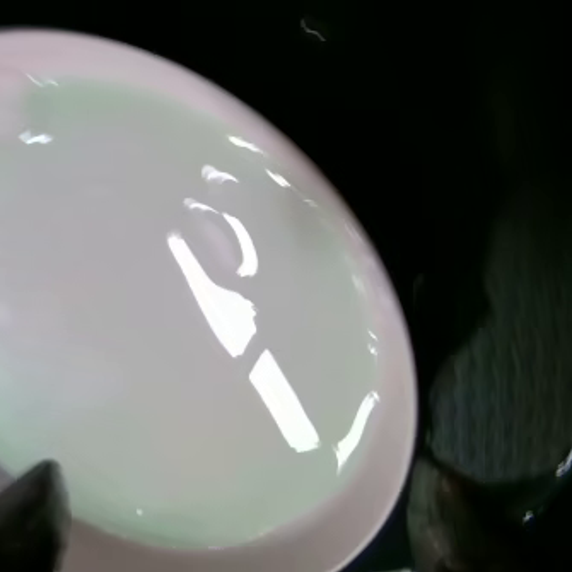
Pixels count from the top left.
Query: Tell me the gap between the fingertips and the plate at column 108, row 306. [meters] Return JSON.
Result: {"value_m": 0.089}
